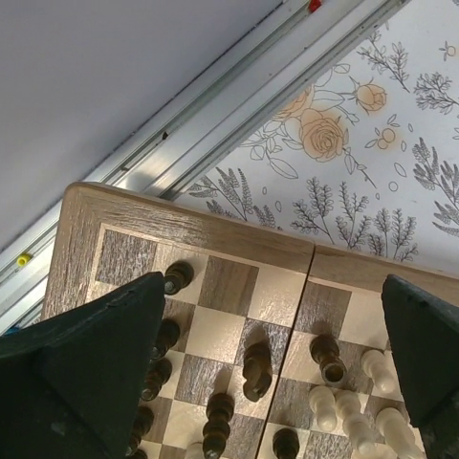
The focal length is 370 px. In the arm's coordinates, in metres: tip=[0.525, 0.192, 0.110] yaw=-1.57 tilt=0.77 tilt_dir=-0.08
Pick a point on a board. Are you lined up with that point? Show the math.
Board: pixel (207, 224)
Where the gripper would land if lowered straight down: (264, 255)
Error right in the image ~ -0.031 m
Error up in the image ~ 0.018 m
Image right, in the arm's axes = (cos(yaw), sin(yaw)) = (cos(-1.57), sin(-1.57)) = (0.001, -1.000)
Image up, in the arm's axes = (-sin(yaw), cos(yaw)) = (1.000, 0.001)
Move = error right * image right + error up * image up = -0.031 * (0.001, -1.000) + 0.018 * (1.000, 0.001) = (0.018, 0.031) m
Goal = tip + move = (0.525, 0.192) + (0.018, 0.031) = (0.543, 0.223) m
Distance to move = sqrt(0.018**2 + 0.031**2) = 0.036 m
Lined up (within 0.02 m)? 0.036 >= 0.02, so no
